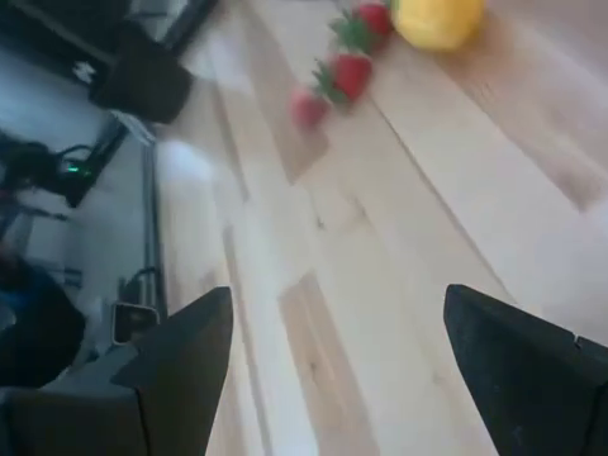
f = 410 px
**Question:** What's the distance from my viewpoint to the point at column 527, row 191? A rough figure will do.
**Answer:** The depth is 194 mm.

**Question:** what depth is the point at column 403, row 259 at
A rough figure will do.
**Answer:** I'd say 231 mm.

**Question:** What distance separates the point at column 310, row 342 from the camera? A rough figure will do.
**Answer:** Estimated at 259 mm.

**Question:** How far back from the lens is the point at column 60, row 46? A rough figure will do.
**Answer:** The depth is 529 mm.

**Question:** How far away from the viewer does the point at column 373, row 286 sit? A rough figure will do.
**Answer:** It's about 239 mm away.

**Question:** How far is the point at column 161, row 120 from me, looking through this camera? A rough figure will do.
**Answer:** Its depth is about 550 mm.

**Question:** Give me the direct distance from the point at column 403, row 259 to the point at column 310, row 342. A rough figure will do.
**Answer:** Around 80 mm.

